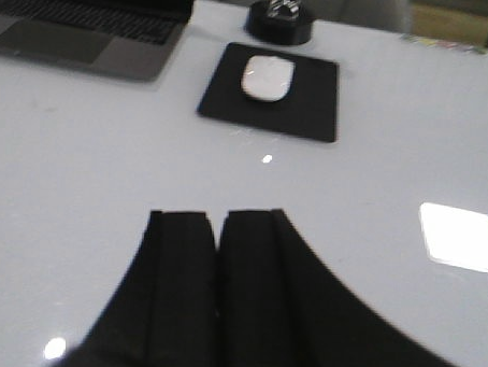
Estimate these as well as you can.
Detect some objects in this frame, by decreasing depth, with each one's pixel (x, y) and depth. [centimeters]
- white computer mouse: [268, 79], 65.3 cm
- black mouse pad: [310, 109], 64.9 cm

